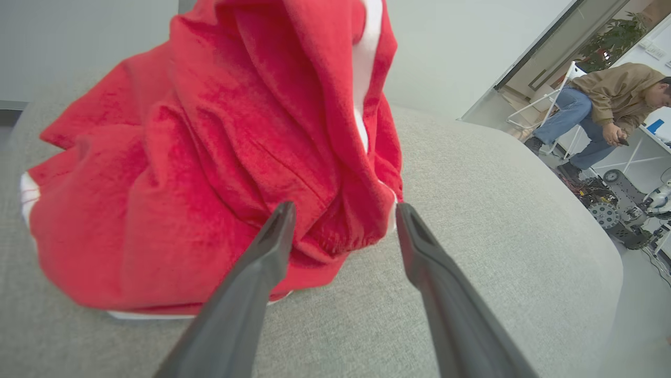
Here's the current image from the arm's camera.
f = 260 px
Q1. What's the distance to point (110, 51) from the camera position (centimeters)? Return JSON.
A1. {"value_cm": 44.8}

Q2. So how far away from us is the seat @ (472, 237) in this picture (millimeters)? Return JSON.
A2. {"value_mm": 299}

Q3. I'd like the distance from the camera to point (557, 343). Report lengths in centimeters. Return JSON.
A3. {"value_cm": 25.7}

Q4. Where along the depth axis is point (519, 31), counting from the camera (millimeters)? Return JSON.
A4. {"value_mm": 784}

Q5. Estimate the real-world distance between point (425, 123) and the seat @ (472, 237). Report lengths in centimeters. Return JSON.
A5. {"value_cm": 23.4}

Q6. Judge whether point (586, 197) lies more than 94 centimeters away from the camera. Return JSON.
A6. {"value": true}

